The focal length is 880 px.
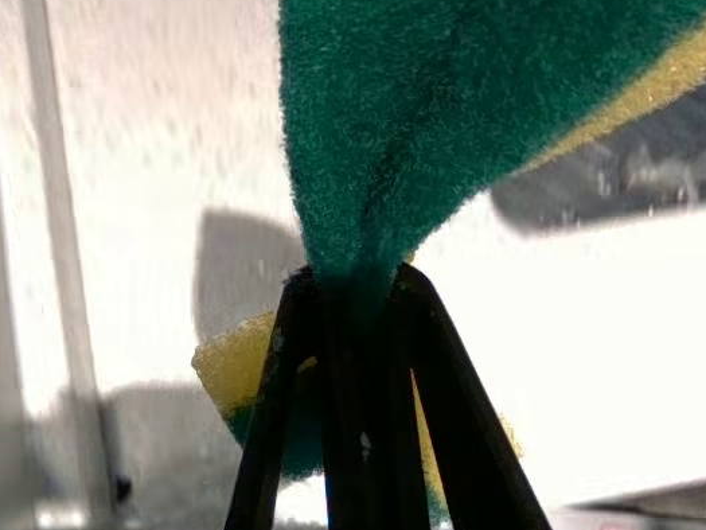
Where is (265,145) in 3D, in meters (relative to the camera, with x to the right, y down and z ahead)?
(-0.035, -0.046, 0.350)

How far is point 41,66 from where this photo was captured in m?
0.33

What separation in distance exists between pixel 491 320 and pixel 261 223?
3.75 inches

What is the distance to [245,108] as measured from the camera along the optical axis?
1.159ft

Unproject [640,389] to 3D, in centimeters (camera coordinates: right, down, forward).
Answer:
(10.6, 4.7, 33.4)

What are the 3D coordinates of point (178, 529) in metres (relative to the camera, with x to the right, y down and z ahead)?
(-0.062, 0.093, 0.301)

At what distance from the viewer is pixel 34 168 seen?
29.8 cm

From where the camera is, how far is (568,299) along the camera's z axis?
342 mm

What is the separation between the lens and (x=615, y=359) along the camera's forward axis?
33.6 cm

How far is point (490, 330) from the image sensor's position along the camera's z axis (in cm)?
33.4

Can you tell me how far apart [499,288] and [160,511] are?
0.15 metres

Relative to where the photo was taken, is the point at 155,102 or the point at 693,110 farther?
the point at 693,110

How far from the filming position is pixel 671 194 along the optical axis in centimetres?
59.9

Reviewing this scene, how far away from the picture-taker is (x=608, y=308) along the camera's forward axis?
0.34 metres

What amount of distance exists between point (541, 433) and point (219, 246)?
13.9cm

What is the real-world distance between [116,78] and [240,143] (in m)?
0.06

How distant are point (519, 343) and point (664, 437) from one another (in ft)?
0.20

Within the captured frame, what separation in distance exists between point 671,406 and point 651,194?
292 millimetres

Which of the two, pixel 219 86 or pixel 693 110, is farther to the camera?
pixel 693 110

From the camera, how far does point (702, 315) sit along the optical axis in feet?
1.13
